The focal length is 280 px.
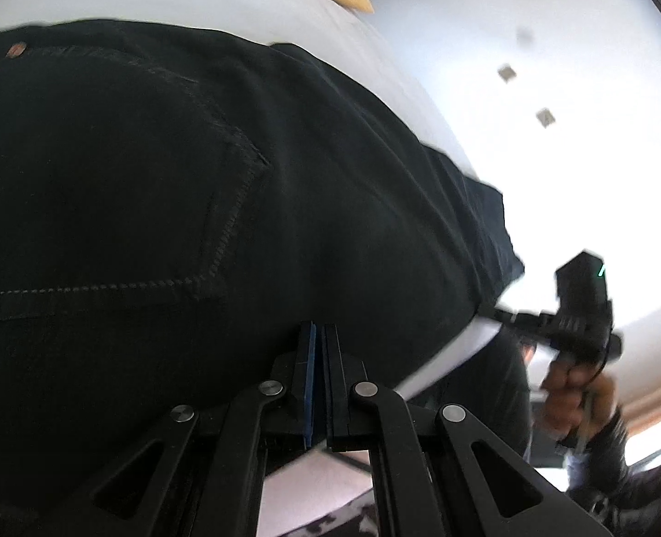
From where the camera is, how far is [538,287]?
3.882 ft

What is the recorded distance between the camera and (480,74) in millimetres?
1177

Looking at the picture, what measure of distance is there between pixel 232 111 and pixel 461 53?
6.093ft

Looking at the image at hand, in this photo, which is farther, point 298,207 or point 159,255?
point 298,207

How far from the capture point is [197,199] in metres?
0.10

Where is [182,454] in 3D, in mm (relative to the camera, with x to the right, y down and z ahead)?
(-35, 46, 52)

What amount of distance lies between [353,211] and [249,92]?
0.322 feet

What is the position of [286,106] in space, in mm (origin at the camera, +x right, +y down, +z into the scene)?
(-28, -105, 162)

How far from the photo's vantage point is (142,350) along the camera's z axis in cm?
7.8

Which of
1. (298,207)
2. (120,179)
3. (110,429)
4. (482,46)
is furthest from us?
(482,46)

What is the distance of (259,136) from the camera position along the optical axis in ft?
0.45

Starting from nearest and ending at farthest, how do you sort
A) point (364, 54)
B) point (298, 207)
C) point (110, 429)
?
point (110, 429) < point (298, 207) < point (364, 54)

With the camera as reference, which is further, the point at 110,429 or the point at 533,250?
the point at 533,250

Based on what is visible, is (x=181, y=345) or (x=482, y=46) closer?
(x=181, y=345)

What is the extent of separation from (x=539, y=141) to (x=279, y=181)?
151.6 centimetres

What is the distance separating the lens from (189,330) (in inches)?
3.64

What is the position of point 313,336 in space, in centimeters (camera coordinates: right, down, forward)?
(-0.7, 2.8, 11.6)

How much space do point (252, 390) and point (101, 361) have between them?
0.172ft

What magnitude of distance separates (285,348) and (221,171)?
0.273 feet

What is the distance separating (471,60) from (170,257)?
187.5 centimetres

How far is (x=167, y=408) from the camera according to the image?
7.8 centimetres

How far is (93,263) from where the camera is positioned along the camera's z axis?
0.234 ft

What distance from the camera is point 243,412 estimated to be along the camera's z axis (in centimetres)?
6.7
